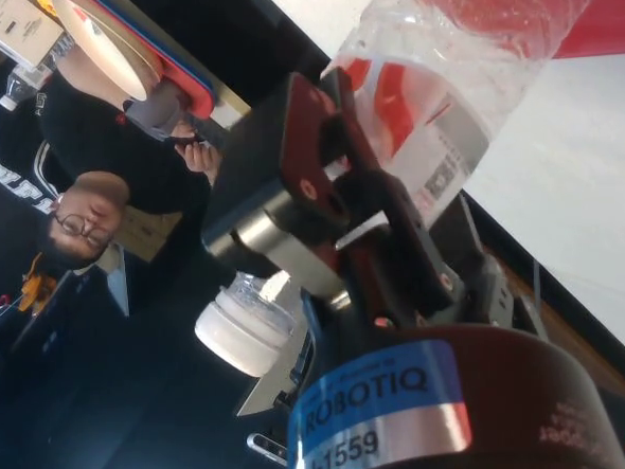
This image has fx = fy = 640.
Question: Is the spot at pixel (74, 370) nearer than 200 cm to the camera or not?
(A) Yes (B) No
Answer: (B)

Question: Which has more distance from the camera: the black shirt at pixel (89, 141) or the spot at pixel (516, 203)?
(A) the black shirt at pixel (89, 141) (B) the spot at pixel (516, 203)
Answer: (A)

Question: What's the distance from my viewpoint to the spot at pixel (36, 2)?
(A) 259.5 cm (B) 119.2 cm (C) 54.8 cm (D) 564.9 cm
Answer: (B)

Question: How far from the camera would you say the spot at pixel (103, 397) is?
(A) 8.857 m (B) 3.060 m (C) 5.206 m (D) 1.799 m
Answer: (B)

